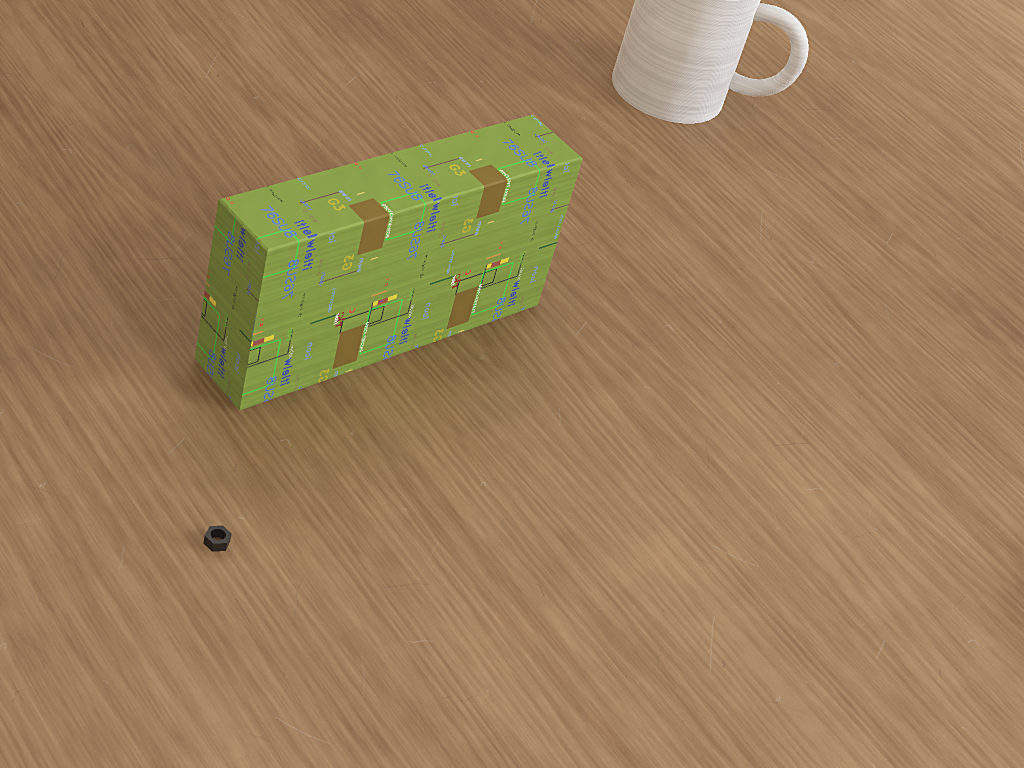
depth from camera for the box seen at column 380, row 257
Answer in millimetres. Reply in plain English. -> Roughly 793 millimeters.
Taking depth into account, what's the distance between the box seen at column 380, row 257 and the nut seen at column 219, row 534? Answer in millimetres. Reply in plain English. -> Around 141 millimeters.
I'd like to know which is nearer the camera: the mug or the nut. Reply in plain English. -> The nut is closer.
